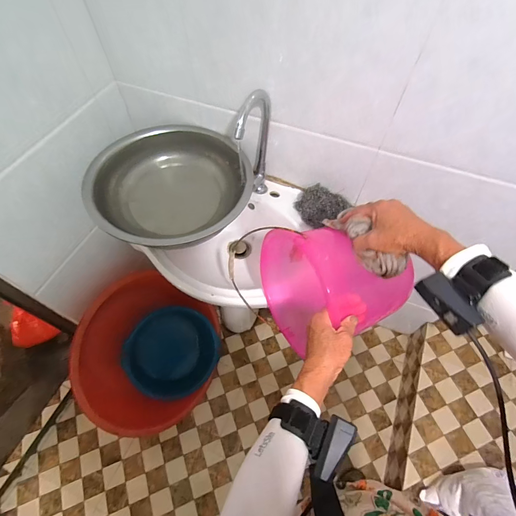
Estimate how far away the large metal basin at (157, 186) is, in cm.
73.0
